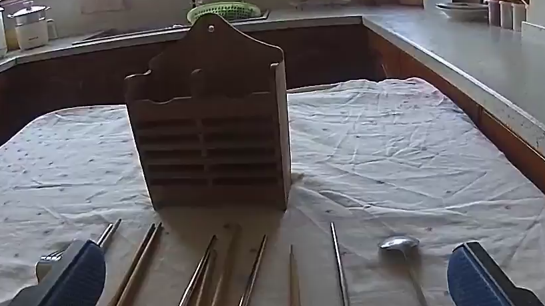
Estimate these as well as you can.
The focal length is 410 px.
farther of the speckled white cloth at x=385, y=159 and the metal spoon at x=404, y=245	The speckled white cloth
the slatted wooden utensil holder at x=207, y=110 width estimate	15 cm
